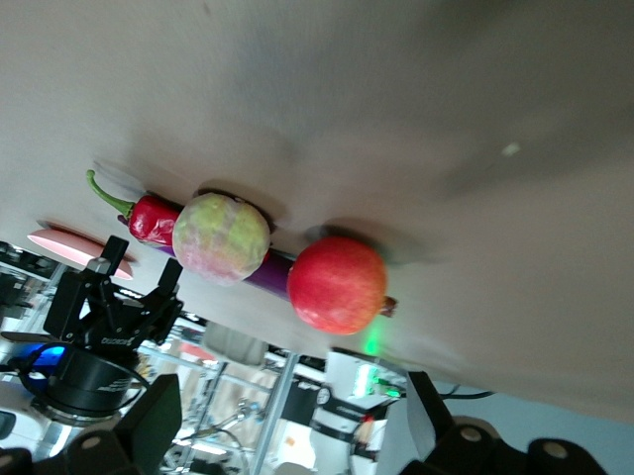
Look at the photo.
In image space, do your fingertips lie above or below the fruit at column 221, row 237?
below
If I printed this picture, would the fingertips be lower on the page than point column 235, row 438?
no
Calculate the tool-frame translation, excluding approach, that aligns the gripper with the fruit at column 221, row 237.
left 6.2 cm and up 4.6 cm
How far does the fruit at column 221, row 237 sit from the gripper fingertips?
15.3 cm
